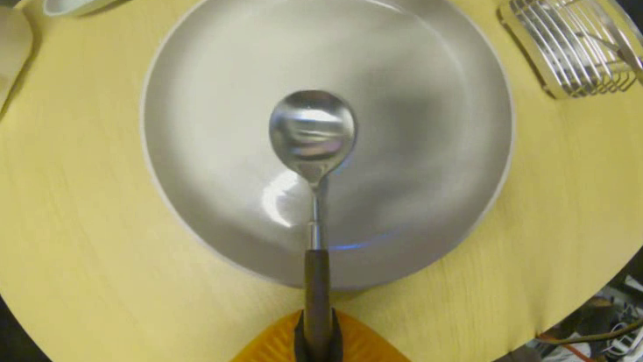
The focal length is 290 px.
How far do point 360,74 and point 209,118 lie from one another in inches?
3.58

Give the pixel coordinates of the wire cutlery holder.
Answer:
(564, 46)

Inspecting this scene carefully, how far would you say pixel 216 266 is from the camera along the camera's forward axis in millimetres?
165

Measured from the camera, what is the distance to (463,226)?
146mm

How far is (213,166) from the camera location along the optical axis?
15.3 cm

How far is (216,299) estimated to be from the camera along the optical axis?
0.166 meters

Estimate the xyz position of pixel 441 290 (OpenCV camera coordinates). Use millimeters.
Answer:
(83, 85, 171)

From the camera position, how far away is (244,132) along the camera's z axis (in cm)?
15.6

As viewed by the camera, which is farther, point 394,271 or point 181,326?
point 181,326

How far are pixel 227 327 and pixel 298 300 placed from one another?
0.193ft

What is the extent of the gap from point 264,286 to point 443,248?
11.1cm

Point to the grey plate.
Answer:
[210,50]

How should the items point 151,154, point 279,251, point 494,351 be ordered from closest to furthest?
1. point 151,154
2. point 279,251
3. point 494,351

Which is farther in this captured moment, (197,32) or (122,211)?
(122,211)

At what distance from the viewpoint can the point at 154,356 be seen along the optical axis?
166 mm

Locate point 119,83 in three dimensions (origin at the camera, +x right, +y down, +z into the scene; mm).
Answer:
(-141, -82, 154)

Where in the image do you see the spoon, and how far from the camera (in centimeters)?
[313,137], 14.9 centimeters

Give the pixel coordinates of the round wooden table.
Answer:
(61, 225)

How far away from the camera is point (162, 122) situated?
0.137 meters

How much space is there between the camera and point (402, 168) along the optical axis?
6.38 inches

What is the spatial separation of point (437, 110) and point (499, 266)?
0.133 metres
